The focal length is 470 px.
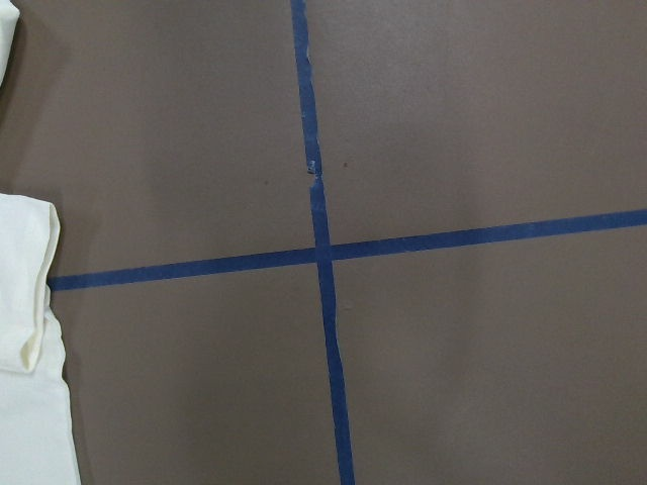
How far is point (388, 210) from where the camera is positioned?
1.013 feet

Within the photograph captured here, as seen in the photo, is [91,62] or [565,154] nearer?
[565,154]

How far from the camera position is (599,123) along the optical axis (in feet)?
0.982

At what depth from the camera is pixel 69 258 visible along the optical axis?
32.6cm

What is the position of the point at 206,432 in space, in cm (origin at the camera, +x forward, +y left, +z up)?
(31.5, 8.0, -13.0)

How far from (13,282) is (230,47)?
22.1 cm

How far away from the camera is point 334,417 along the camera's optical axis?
0.309 metres

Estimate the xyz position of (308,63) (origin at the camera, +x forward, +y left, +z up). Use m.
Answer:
(0.315, 0.011, 0.120)

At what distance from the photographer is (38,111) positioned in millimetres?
331

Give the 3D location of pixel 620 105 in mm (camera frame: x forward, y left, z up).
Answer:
(299, -189, 87)

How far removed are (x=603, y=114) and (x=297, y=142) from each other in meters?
0.198

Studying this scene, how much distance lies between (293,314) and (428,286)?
0.091m

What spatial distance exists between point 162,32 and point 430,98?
190 millimetres

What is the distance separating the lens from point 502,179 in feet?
0.996

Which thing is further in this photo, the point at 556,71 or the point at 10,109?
the point at 10,109

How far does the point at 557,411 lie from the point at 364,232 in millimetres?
168

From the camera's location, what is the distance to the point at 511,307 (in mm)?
301

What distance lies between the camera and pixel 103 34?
0.328 meters

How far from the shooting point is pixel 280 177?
315 millimetres

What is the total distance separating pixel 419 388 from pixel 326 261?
0.103 metres
